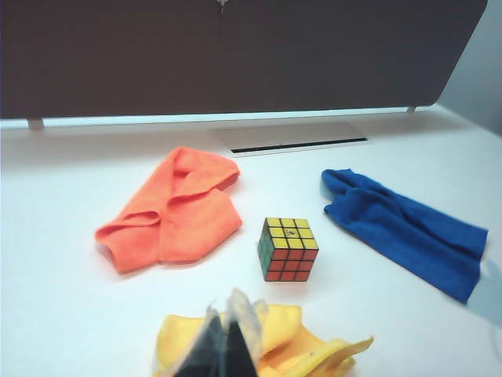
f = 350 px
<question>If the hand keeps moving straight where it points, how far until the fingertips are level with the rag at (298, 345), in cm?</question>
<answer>around 18.4 cm</answer>
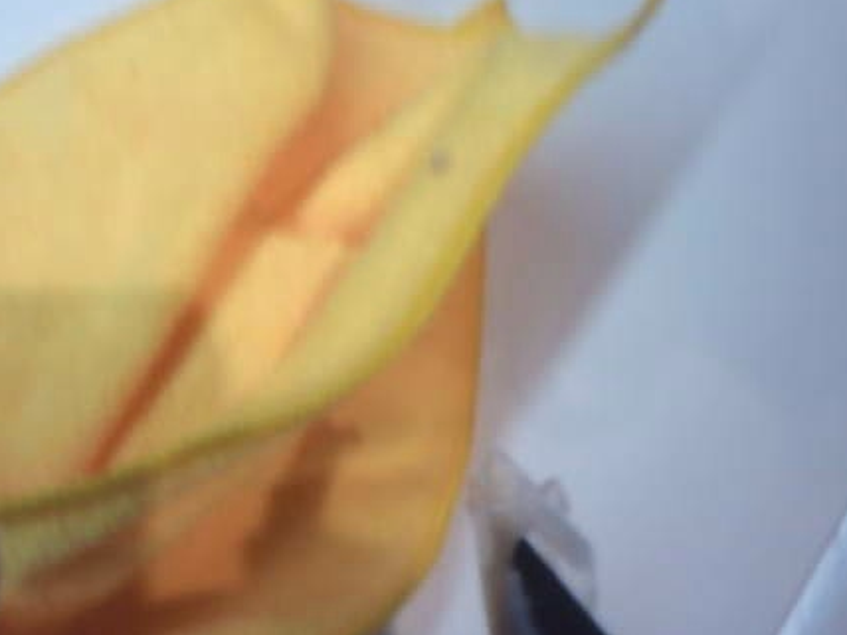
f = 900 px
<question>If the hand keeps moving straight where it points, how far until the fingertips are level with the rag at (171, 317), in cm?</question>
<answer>around 8.3 cm</answer>
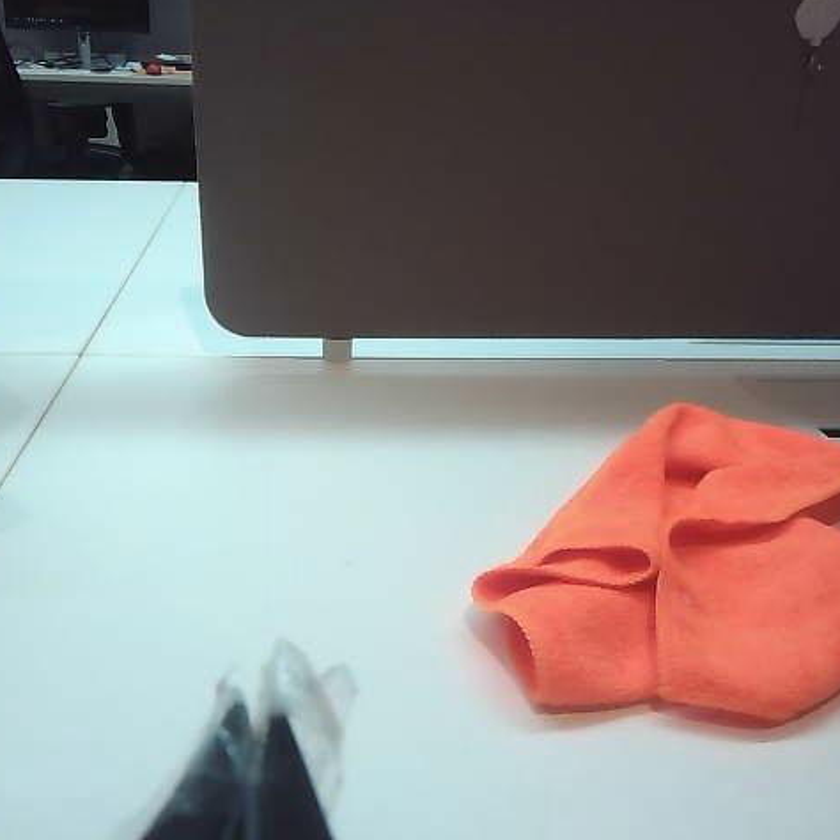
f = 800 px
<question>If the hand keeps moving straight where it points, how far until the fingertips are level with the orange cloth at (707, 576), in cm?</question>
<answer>around 22.7 cm</answer>
